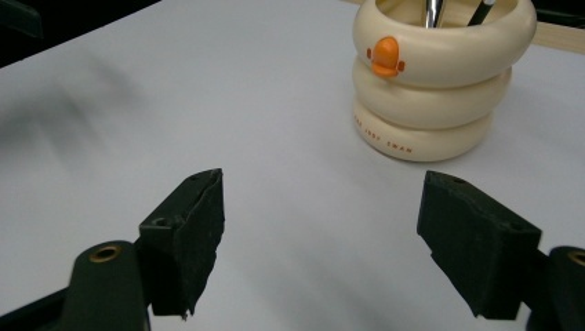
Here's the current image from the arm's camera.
Operator: Say the depth of the holder located at (443, 76). [m]
Robot: 0.160 metres.
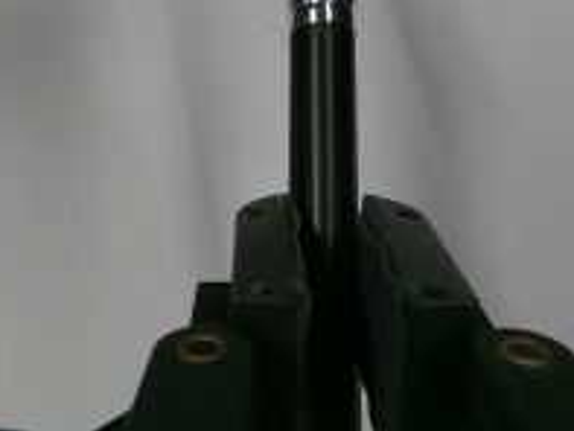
Operator: Say the depth of pixel (275, 82). [m]
Robot: 0.207 metres.
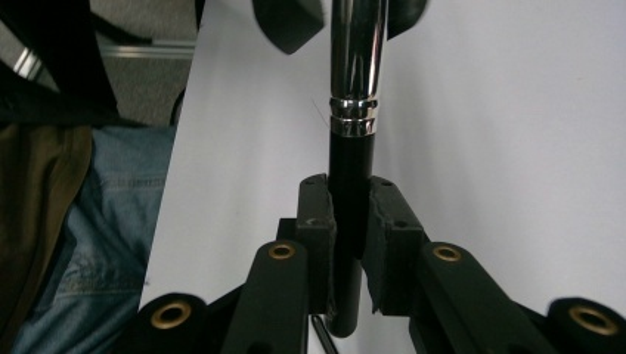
Operator: Say the depth of pixel (145, 44). [m]
Robot: 1.145 metres.
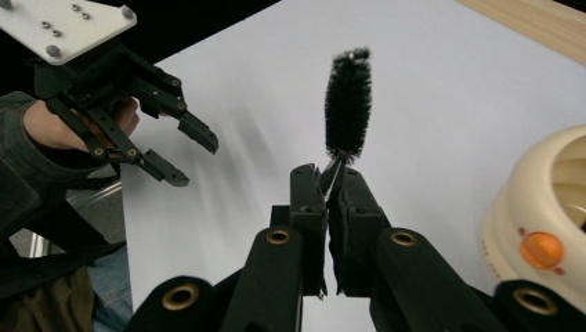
Operator: Say the depth of the orange button located at (541, 249). [m]
Robot: 0.145 metres.
